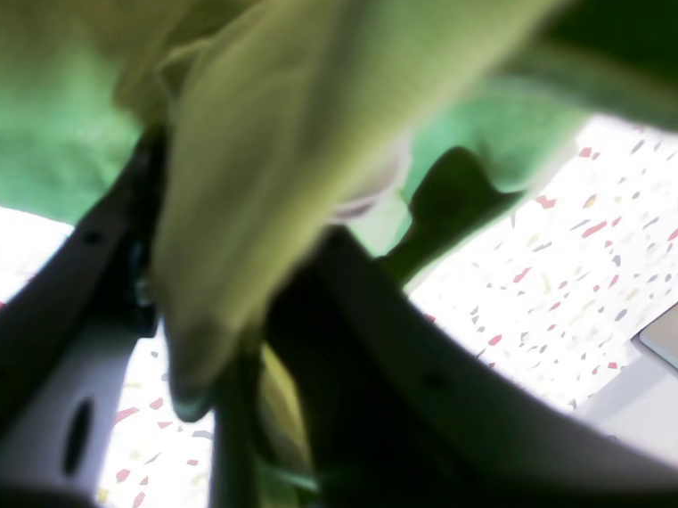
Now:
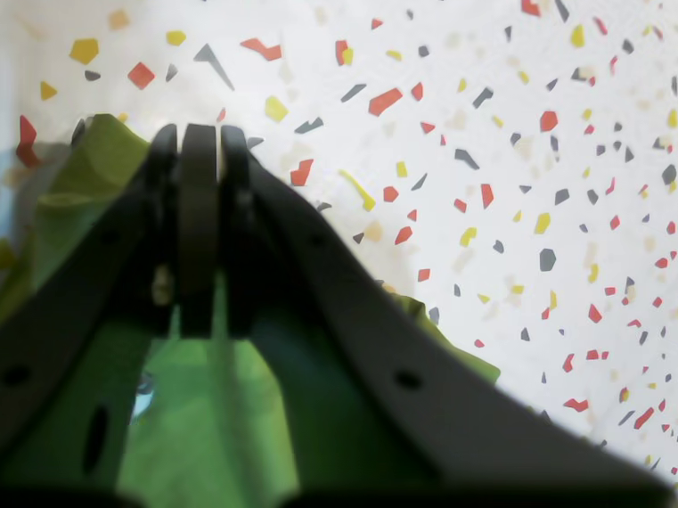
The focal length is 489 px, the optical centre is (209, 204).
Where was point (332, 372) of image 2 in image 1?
on the gripper
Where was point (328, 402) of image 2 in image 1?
on the gripper
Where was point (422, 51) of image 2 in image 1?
out of view
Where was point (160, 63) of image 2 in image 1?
out of view
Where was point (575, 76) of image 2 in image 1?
out of view
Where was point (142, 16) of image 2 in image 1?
out of view
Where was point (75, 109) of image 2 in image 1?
out of view
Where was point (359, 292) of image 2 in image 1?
on the gripper
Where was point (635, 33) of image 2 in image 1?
out of view
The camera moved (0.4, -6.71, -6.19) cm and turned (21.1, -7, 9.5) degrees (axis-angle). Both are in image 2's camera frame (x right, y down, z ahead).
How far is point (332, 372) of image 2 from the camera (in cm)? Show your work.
Same point in image 1: it moves with the camera, so can't triangulate
Depth by eye: about 6.4 cm
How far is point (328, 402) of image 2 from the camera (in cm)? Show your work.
Same point in image 1: it moves with the camera, so can't triangulate
Depth by eye: about 6.8 cm
